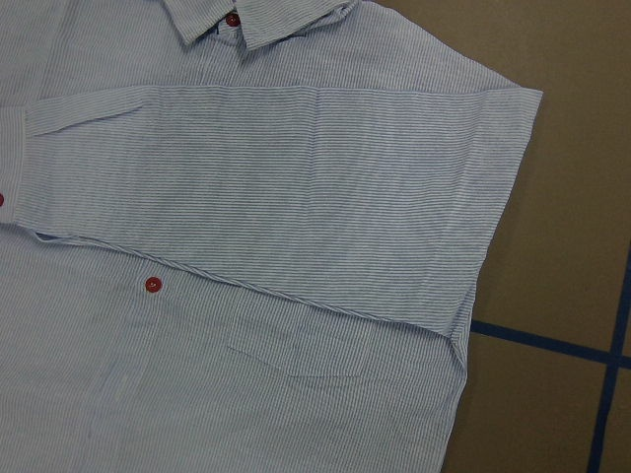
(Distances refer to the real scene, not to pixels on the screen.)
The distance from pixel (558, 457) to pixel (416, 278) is 19 cm.
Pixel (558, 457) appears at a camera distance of 37 cm.
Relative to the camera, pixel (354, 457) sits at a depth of 37 cm.
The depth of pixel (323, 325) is 37 cm.
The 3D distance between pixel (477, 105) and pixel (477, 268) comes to 14 cm.
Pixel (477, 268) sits 37 cm from the camera.
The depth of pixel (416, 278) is 37 cm.
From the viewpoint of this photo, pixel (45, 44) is 40 cm away.
